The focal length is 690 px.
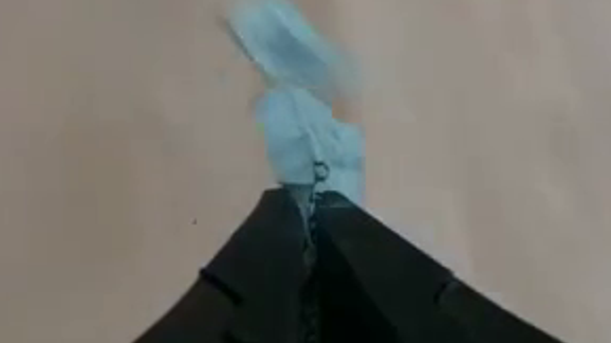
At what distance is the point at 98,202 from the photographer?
22.6 cm

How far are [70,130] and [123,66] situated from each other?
0.035 meters

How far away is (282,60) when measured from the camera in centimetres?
28.5

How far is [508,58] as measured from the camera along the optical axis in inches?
14.01

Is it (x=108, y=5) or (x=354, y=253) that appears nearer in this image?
(x=354, y=253)

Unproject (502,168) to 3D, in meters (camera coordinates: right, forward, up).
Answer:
(0.087, 0.318, 0.002)

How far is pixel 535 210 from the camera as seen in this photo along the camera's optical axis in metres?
0.315

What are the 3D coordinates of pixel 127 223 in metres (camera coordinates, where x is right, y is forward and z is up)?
(-0.060, 0.228, -0.017)

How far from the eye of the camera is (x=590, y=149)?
35.1 cm

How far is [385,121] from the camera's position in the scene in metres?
0.300

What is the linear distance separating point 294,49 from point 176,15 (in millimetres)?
52

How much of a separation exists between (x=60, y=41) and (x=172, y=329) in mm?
207

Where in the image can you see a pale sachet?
(307, 140)

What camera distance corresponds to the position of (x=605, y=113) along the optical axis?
370mm

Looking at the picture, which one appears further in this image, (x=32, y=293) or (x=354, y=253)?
(x=32, y=293)

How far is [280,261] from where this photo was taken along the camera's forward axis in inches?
3.17

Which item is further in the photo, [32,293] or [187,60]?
[187,60]

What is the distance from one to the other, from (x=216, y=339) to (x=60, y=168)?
179 millimetres
